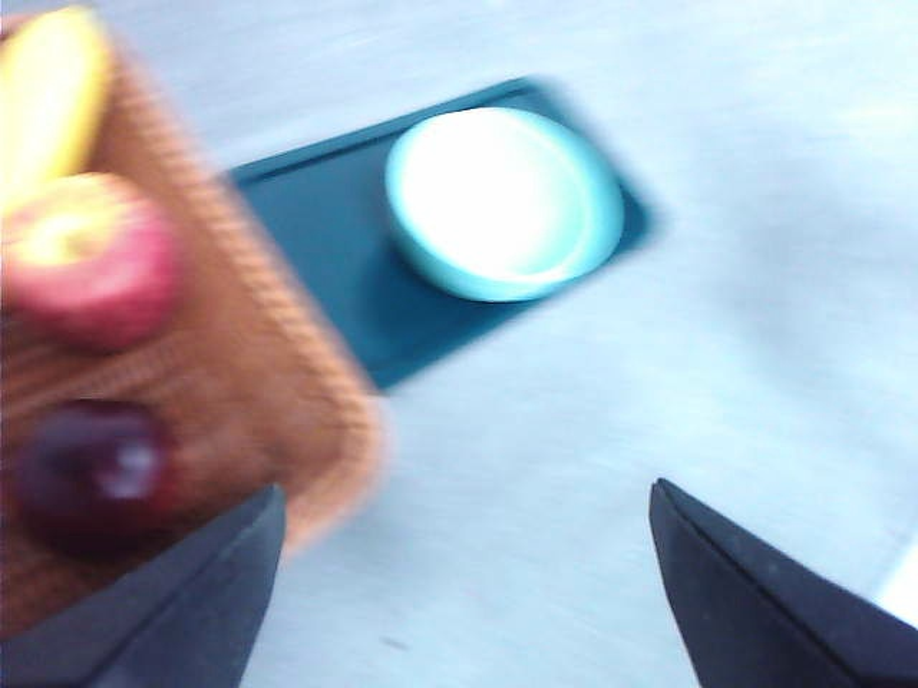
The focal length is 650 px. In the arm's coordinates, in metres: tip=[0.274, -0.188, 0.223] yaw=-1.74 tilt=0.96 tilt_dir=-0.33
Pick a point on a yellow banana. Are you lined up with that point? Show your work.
Yellow banana: pixel (55, 60)
Where the gripper would land if lowered straight down: (368, 660)
Error right in the picture ~ -0.171 m
Error up in the picture ~ 0.227 m
Picture right, in the arm's axes = (cos(yaw), sin(yaw)) = (cos(-1.74), sin(-1.74)) = (-0.168, -0.986)
Picture up, in the arm's axes = (-sin(yaw), cos(yaw)) = (0.986, -0.168)
Move = error right * picture right + error up * picture up = -0.171 * (-0.168, -0.986) + 0.227 * (0.986, -0.168) = (0.253, 0.130) m
New position = tip + move = (0.274, -0.188) + (0.253, 0.130) = (0.527, -0.058) m
Distance to move = sqrt(0.253**2 + 0.130**2) = 0.284 m
Lined up (within 0.02 m)? 0.284 >= 0.02, so no
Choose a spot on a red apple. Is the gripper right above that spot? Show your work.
Red apple: pixel (91, 250)
Where the gripper would land if lowered straight down: (368, 660)
Error right in the picture ~ -0.131 m
Error up in the picture ~ 0.134 m
Picture right, in the arm's axes = (cos(yaw), sin(yaw)) = (cos(-1.74), sin(-1.74)) = (-0.168, -0.986)
Picture up, in the arm's axes = (-sin(yaw), cos(yaw)) = (0.986, -0.168)
Move = error right * picture right + error up * picture up = -0.131 * (-0.168, -0.986) + 0.134 * (0.986, -0.168) = (0.154, 0.107) m
New position = tip + move = (0.274, -0.188) + (0.154, 0.107) = (0.428, -0.081) m
Distance to move = sqrt(0.154**2 + 0.107**2) = 0.188 m
Lined up (within 0.02 m)? 0.188 >= 0.02, so no
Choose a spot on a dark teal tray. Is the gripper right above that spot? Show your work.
Dark teal tray: pixel (317, 194)
Where the gripper would land if lowered straight down: (368, 660)
Error right in the picture ~ -0.055 m
Error up in the picture ~ 0.252 m
Picture right, in the arm's axes = (cos(yaw), sin(yaw)) = (cos(-1.74), sin(-1.74)) = (-0.168, -0.986)
Picture up, in the arm's axes = (-sin(yaw), cos(yaw)) = (0.986, -0.168)
Move = error right * picture right + error up * picture up = -0.055 * (-0.168, -0.986) + 0.252 * (0.986, -0.168) = (0.258, 0.012) m
New position = tip + move = (0.274, -0.188) + (0.258, 0.012) = (0.532, -0.176) m
Distance to move = sqrt(0.258**2 + 0.012**2) = 0.258 m
Lined up (within 0.02 m)? 0.258 >= 0.02, so no
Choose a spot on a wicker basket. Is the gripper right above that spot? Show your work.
Wicker basket: pixel (256, 386)
Where the gripper would land if lowered straight down: (368, 660)
Error right in the picture ~ -0.066 m
Error up in the picture ~ 0.109 m
Picture right, in the arm's axes = (cos(yaw), sin(yaw)) = (cos(-1.74), sin(-1.74)) = (-0.168, -0.986)
Picture up, in the arm's axes = (-sin(yaw), cos(yaw)) = (0.986, -0.168)
Move = error right * picture right + error up * picture up = -0.066 * (-0.168, -0.986) + 0.109 * (0.986, -0.168) = (0.119, 0.047) m
New position = tip + move = (0.274, -0.188) + (0.119, 0.047) = (0.393, -0.141) m
Distance to move = sqrt(0.119**2 + 0.047**2) = 0.128 m
Lined up (within 0.02 m)? 0.128 >= 0.02, so no
